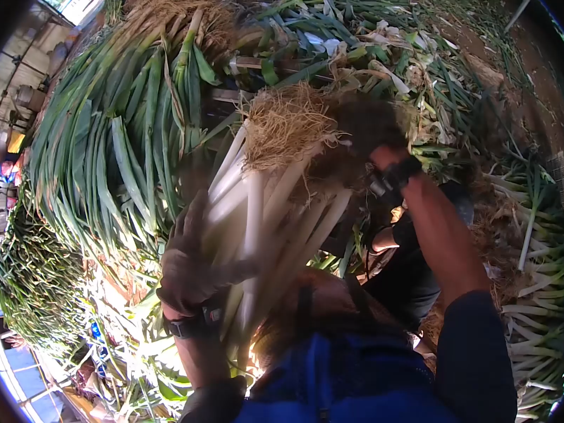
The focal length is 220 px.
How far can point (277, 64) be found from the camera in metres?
0.591

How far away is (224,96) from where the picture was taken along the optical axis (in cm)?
60.0

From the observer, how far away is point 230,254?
301mm

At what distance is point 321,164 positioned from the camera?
0.978 feet

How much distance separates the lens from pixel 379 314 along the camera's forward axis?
36.7 centimetres

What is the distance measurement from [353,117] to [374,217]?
52.6cm

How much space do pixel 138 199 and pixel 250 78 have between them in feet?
2.054

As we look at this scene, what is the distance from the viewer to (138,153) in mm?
469

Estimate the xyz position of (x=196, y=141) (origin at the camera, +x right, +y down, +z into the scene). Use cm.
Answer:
(-25.0, -20.3, 56.8)

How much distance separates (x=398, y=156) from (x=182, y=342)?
0.394 meters

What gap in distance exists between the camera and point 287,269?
0.339 metres

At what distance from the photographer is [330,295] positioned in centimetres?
44.4

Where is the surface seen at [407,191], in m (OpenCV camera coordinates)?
(0.165, -0.027, 0.250)

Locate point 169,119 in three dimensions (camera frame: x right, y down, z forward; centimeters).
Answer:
(-30.7, -24.9, 49.1)

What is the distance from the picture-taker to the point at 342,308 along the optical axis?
1.246ft
